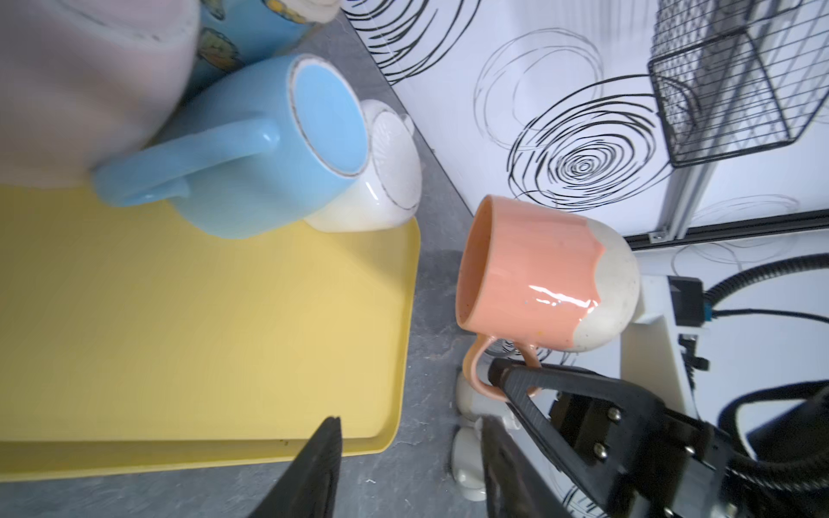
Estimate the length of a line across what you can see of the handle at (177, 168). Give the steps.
Real size: about 8.0 cm
Opposite edges: (97, 193), (278, 137)
Size in pixels = sqrt((278 - 97)^2 + (193 - 137)^2) = 189 px
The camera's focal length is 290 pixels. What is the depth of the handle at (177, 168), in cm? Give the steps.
Distance = focal length * real size / size in pixels = 290 * 8.0 / 189 = 12.3 cm
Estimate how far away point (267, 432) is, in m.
0.20
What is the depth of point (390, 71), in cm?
44.4
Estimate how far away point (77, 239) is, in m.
0.14
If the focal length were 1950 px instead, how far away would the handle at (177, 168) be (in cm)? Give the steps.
Distance = focal length * real size / size in pixels = 1950 * 8.0 / 189 = 82.5 cm
